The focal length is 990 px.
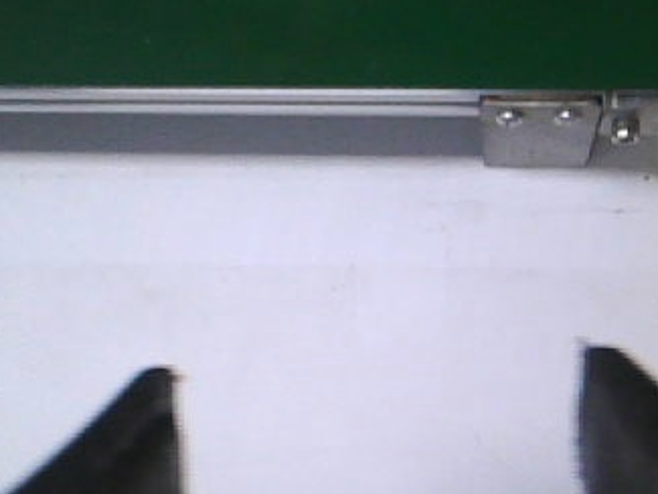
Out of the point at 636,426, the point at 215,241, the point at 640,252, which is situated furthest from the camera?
the point at 215,241

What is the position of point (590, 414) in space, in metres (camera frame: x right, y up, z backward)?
(0.028, -0.018, -0.109)

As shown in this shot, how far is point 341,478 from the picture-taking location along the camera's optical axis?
0.32 m

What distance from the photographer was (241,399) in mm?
334

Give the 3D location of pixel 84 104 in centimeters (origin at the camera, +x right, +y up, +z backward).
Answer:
(-7.1, 4.2, -29.2)

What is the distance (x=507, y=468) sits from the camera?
0.32m

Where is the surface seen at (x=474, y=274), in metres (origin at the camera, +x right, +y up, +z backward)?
(0.048, -0.009, -0.327)

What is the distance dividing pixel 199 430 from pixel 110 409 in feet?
0.79

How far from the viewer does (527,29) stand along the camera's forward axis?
0.27 m

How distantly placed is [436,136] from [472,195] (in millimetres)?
24

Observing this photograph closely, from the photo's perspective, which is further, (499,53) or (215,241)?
(215,241)

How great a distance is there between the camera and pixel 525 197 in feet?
1.08

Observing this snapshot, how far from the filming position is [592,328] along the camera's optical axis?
31.8 centimetres

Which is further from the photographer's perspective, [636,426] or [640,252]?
[640,252]

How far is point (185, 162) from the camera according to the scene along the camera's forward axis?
35.1 centimetres

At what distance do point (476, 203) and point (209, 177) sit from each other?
93 mm

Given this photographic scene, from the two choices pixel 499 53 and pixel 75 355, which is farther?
pixel 75 355

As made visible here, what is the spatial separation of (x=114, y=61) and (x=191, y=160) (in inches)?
2.80

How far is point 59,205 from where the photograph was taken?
14.06 inches

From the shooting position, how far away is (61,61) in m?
0.29

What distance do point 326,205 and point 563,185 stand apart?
8.0cm

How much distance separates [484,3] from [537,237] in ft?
0.29

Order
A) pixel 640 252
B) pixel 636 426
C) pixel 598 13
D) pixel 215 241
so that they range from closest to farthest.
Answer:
pixel 636 426
pixel 598 13
pixel 640 252
pixel 215 241
